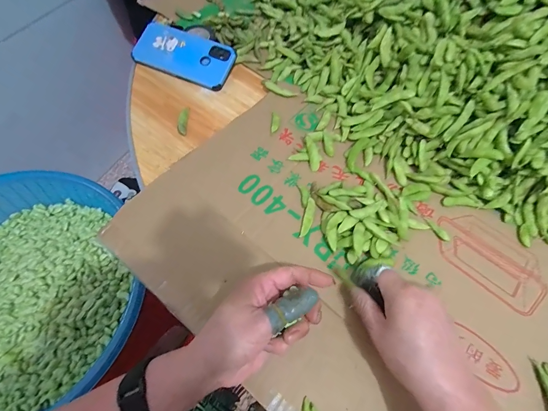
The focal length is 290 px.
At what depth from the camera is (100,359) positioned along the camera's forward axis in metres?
0.399

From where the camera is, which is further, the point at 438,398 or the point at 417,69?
the point at 417,69

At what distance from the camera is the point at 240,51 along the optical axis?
1.631 ft

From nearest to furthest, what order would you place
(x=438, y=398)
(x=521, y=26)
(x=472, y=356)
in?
1. (x=438, y=398)
2. (x=472, y=356)
3. (x=521, y=26)

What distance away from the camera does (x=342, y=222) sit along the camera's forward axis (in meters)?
0.354

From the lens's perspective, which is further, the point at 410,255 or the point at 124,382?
the point at 410,255

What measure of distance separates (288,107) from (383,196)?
0.196 m

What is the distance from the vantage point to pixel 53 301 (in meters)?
0.422

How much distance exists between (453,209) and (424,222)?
5.1 cm

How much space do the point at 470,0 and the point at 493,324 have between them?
1.375 ft

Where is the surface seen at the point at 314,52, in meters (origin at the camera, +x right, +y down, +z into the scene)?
(0.065, -0.249, 0.470)

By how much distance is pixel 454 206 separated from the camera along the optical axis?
15.42 inches

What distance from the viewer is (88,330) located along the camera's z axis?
442mm

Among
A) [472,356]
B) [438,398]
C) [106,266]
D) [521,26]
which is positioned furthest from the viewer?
[106,266]

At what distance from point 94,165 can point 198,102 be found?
2.969 feet

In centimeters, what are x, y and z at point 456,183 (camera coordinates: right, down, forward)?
(25.6, -3.1, 40.6)

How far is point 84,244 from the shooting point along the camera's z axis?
0.484 meters

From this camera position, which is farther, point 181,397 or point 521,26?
point 521,26

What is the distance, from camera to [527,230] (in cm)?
37.5

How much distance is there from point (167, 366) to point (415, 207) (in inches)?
13.44

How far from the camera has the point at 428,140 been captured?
0.400 meters

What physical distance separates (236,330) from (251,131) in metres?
0.277

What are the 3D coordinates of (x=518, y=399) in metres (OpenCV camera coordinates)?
(0.248, 0.197, 0.293)
